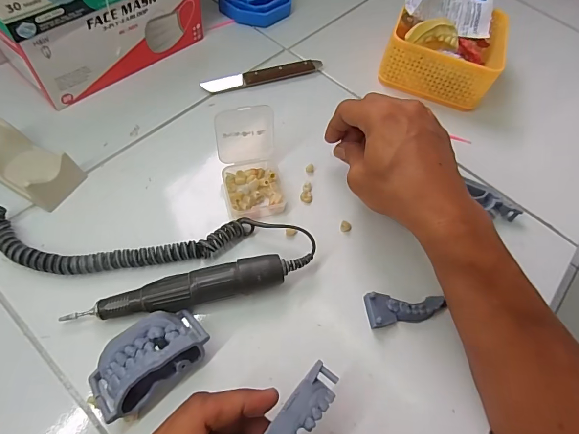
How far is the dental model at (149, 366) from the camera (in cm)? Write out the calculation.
Opposite edges: (94, 403), (197, 319)
Real span ≈ 9.6 cm
Apparent span = √((197 − 94)² + (403 − 319)²) = 133 px
Focal length ≈ 370 px
Distance = focal length × real span ÷ apparent span = 370 × 9.6 ÷ 133 = 26.7 cm
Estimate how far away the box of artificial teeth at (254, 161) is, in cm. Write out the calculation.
Opposite edges: (241, 107), (256, 218)
Real span ≈ 10.5 cm
Apparent span = √((256 − 241)² + (218 − 107)²) = 112 px
Distance = focal length × real span ÷ apparent span = 370 × 10.5 ÷ 112 = 34.7 cm
